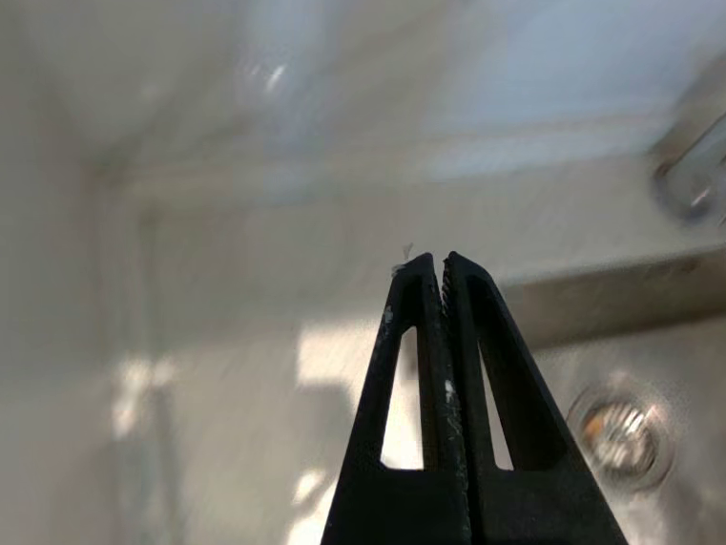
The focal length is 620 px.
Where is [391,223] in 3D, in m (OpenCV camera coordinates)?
(0.021, -0.034, 0.450)

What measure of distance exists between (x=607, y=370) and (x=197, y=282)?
1.469 ft

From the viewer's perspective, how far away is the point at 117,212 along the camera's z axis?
0.408 meters

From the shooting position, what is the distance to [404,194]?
46.0cm

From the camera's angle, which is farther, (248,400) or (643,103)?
(643,103)

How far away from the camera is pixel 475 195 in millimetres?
470

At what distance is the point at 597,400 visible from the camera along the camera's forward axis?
635 millimetres

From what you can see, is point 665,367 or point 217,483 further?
point 665,367

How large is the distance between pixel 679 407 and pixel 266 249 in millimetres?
480

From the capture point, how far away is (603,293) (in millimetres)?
506

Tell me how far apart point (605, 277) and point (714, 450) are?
0.961 feet

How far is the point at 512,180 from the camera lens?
18.83 inches

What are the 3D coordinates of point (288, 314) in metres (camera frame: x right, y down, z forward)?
(-0.048, 0.028, 0.409)

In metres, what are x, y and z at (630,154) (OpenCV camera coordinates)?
(0.217, -0.096, 0.502)

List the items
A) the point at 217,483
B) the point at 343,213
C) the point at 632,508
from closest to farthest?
the point at 217,483, the point at 343,213, the point at 632,508

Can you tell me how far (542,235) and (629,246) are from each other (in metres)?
0.072

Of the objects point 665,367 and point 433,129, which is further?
point 665,367

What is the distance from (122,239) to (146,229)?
0.018 metres

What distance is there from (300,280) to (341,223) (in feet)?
0.173

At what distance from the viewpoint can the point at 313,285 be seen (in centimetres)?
42.1

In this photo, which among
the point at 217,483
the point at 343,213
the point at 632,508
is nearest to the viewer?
the point at 217,483

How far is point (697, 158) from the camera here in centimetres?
45.0

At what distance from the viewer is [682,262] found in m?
0.488
